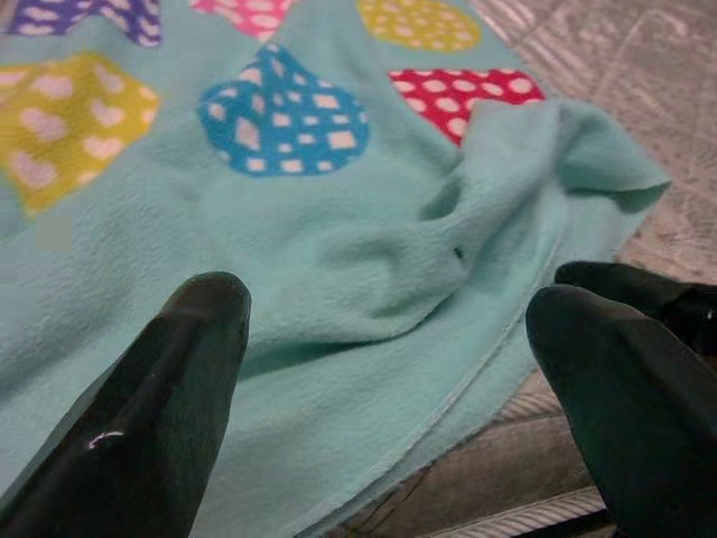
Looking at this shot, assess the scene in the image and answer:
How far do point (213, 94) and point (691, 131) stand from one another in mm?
429

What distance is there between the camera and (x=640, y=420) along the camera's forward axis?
68 mm

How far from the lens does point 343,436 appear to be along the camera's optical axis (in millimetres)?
173

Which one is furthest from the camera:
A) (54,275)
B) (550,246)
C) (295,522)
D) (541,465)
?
(550,246)

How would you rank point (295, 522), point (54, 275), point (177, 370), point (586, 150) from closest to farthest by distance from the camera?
point (177, 370)
point (295, 522)
point (54, 275)
point (586, 150)

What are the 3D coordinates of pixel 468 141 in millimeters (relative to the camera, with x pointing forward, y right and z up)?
(260, 62, 71)

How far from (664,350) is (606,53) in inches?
22.57

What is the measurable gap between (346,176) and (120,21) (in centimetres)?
22.3

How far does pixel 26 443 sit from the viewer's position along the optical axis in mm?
154

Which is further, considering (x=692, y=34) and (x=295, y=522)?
(x=692, y=34)

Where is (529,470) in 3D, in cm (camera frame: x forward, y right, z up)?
(21.2, 7.9, -9.6)

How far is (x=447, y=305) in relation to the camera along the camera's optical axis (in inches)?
8.56

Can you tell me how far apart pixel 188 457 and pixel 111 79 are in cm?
30.3

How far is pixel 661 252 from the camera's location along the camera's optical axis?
29.7cm

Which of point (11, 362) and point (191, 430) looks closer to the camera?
point (191, 430)

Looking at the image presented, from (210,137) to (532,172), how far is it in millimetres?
184

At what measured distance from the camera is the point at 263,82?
317 mm

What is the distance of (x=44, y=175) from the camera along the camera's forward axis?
0.231 meters

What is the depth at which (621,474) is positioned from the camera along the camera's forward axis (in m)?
0.072

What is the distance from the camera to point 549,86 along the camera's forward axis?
0.438m

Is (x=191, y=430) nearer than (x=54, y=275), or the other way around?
(x=191, y=430)

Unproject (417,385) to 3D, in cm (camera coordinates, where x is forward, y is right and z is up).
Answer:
(18.8, 2.3, -5.0)

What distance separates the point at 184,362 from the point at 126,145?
0.795 feet
